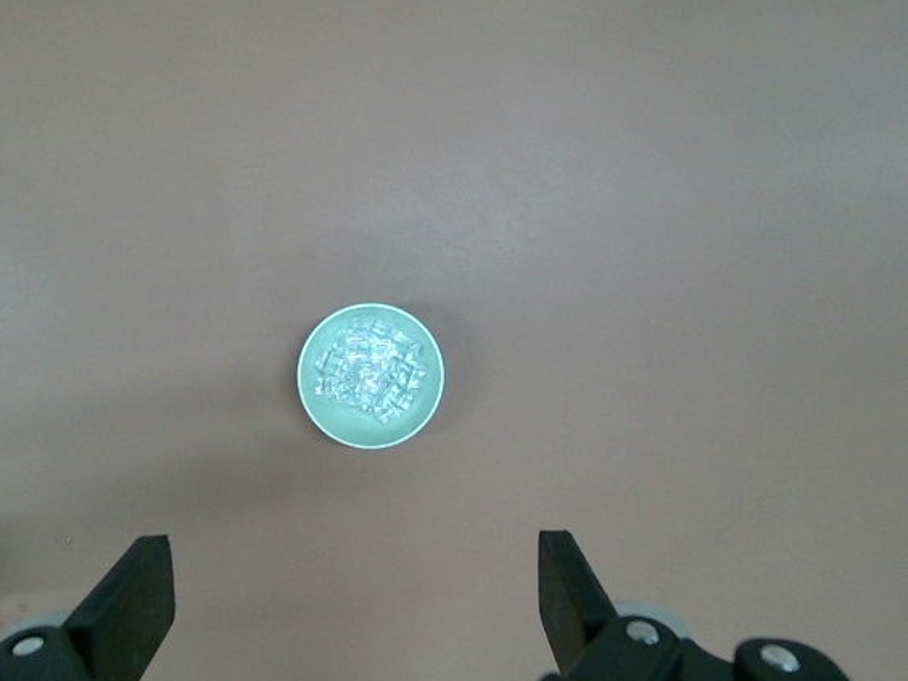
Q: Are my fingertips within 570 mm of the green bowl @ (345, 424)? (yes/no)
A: yes
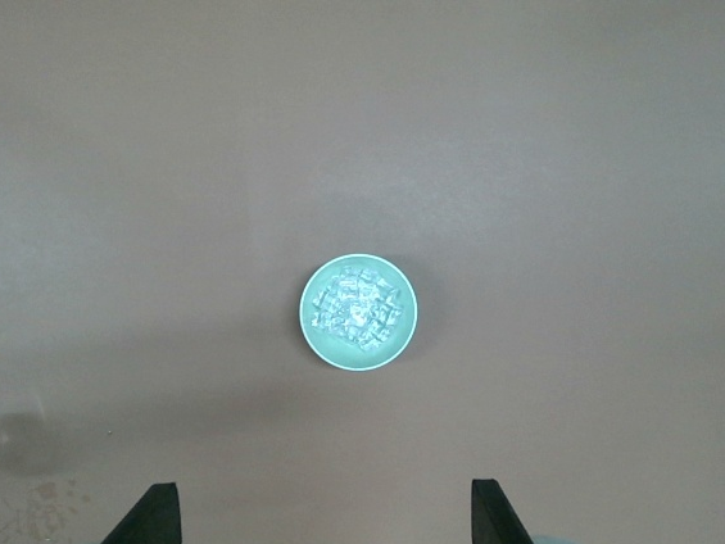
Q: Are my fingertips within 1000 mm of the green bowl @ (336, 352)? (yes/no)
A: yes
